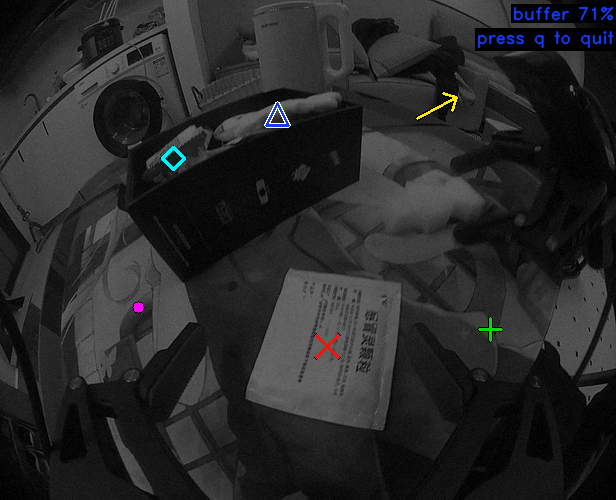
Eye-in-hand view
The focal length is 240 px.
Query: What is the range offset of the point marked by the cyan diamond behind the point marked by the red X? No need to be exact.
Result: 0.02 meters
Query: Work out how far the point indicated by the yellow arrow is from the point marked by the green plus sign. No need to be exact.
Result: 1.62 meters
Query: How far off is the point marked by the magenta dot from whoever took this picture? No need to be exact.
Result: 0.14 meters
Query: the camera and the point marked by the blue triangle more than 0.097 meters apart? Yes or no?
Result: Yes
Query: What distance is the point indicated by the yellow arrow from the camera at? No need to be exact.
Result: 1.02 meters
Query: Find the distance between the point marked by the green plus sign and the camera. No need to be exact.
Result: 0.11 meters
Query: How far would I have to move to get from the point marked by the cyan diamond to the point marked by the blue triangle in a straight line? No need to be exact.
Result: 0.09 meters
